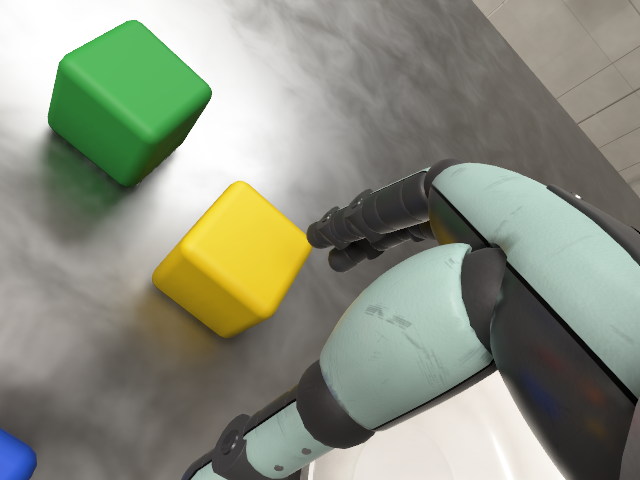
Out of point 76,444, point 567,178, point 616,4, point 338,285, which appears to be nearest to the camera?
point 76,444

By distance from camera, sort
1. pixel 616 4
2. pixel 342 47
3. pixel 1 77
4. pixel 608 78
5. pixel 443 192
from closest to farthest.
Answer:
1. pixel 443 192
2. pixel 1 77
3. pixel 342 47
4. pixel 616 4
5. pixel 608 78

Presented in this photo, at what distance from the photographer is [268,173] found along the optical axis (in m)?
0.38

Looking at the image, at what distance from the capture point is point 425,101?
1.859 ft

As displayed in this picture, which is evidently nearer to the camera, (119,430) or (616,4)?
(119,430)

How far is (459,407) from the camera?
1.230 feet

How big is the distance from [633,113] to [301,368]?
3.56m

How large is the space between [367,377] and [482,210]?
0.04 m

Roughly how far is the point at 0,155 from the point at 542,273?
0.981ft

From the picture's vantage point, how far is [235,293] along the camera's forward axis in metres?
0.25

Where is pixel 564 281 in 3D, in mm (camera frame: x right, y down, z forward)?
(34, 6, 63)

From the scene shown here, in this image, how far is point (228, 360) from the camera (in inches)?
11.65

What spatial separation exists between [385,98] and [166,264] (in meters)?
0.35

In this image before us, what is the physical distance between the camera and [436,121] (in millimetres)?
564

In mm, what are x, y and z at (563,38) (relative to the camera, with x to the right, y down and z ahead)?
(1555, -1287, 2910)

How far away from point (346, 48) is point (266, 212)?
0.31 meters

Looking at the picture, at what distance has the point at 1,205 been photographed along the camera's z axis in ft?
0.84

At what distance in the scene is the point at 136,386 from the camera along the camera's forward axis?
0.26m

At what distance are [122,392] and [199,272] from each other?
3.21 inches

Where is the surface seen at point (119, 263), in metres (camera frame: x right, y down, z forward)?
(-0.123, 0.014, 0.280)

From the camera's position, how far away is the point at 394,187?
0.441 ft

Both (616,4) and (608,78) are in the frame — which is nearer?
(616,4)

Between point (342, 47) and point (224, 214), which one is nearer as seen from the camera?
point (224, 214)
